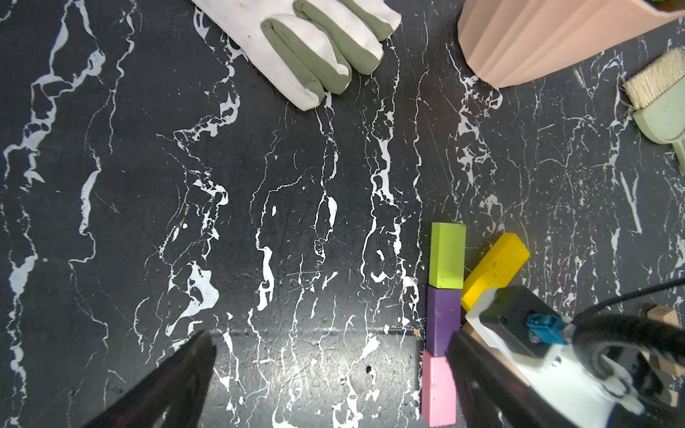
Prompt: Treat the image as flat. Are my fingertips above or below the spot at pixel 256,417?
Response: Above.

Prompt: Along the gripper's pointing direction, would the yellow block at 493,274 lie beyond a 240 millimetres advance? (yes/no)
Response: No.

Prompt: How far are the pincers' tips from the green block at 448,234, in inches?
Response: About 7 inches.

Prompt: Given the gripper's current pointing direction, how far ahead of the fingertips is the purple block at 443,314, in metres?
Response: About 0.10 metres.

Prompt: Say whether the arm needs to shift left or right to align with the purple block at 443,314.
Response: Right.

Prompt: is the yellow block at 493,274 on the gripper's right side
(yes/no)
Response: Yes.

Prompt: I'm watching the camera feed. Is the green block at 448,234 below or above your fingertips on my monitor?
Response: Above.

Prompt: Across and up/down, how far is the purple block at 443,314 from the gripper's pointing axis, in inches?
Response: 4 inches to the right, 4 inches down.

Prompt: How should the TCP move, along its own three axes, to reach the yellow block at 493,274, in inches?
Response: 6 inches to the right, 3 inches down, 5 inches forward.

